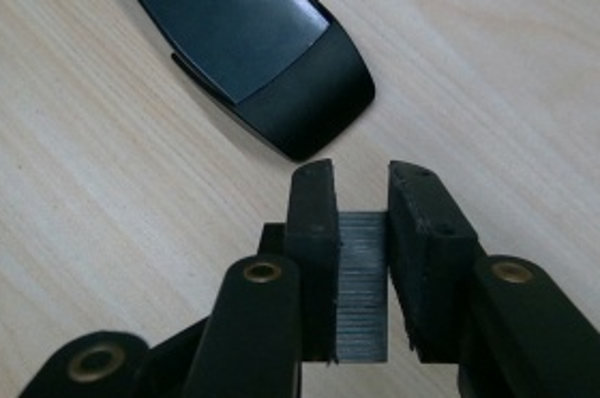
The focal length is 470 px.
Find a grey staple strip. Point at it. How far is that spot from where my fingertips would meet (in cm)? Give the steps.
Where the fingertips would meet: pixel (357, 198), depth ≈ 11.2 cm
Grey staple strip: pixel (361, 285), depth ≈ 8.9 cm
Forward = object depth - fingertip depth = 8.9 - 11.2 = -2.3 cm
Right of the fingertips ≈ -0.1 cm
Down from the fingertips ≈ 1.5 cm
Distance = √(forward² + right² + down²) = √((-2.3)² + (-0.1)² + 1.5²) = 2.7 cm
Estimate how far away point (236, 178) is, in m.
0.161
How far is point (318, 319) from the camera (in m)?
0.078
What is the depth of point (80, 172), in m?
0.166
